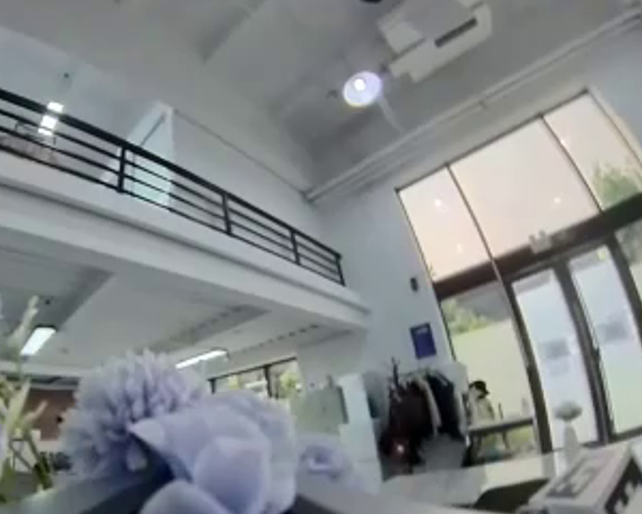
### What distance is the spot at (311, 170) from the camera at? Round it.
Roughly 6.3 metres from the viewpoint.

### Would the spot at (339, 48) be farther from the viewpoint than the spot at (234, 288)? (Y/N)
Y

### Which is further off, the spot at (148, 159) or the spot at (349, 88)?
The spot at (349, 88), I'd say.

### What's the camera's distance to the spot at (272, 358)? Round it.
Roughly 5.9 metres.

### The spot at (456, 150) — depth? Round it.
Looks like 5.4 metres.

### What distance separates the spot at (456, 150) from the spot at (148, 159)? Round it.
Around 4.7 metres.

### what is distance between the spot at (311, 170) and the spot at (339, 48)
Round it.
Best guess: 2.2 metres.

